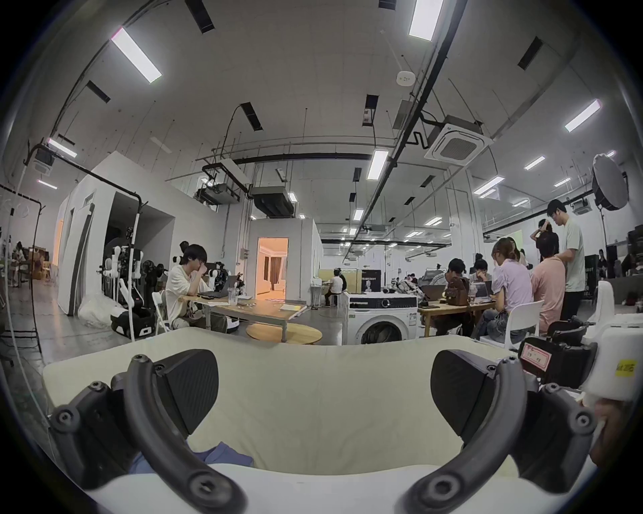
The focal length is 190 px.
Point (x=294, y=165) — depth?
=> roughly 662 cm
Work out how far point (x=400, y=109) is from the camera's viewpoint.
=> roughly 371 cm
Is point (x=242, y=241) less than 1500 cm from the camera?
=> yes
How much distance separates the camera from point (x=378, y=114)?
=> roughly 407 cm
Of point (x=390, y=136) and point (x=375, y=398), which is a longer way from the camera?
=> point (x=390, y=136)
